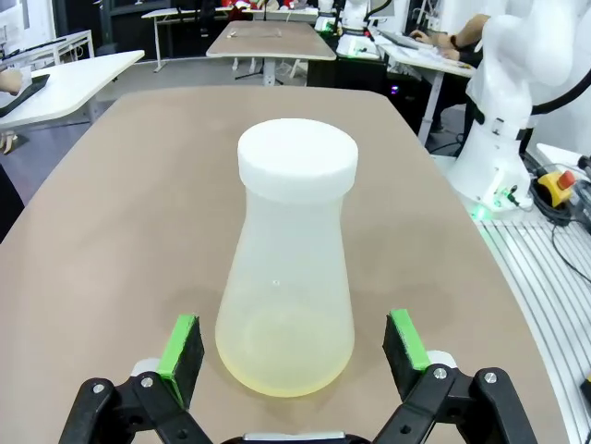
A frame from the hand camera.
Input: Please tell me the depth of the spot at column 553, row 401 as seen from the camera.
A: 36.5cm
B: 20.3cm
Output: B: 20.3cm
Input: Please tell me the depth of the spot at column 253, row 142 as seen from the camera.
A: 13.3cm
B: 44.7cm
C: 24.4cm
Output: A: 13.3cm
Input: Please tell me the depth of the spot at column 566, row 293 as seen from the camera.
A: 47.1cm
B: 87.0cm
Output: A: 47.1cm
